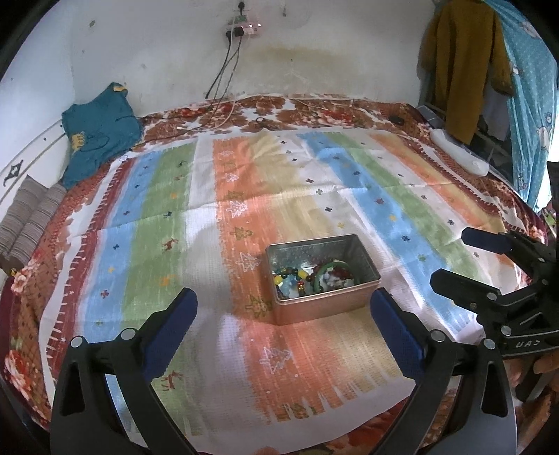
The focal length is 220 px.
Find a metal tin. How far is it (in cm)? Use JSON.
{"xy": [305, 253], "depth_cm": 32.2}
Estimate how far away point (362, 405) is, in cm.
17.7
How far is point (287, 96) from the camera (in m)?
0.95
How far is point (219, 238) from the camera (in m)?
0.38
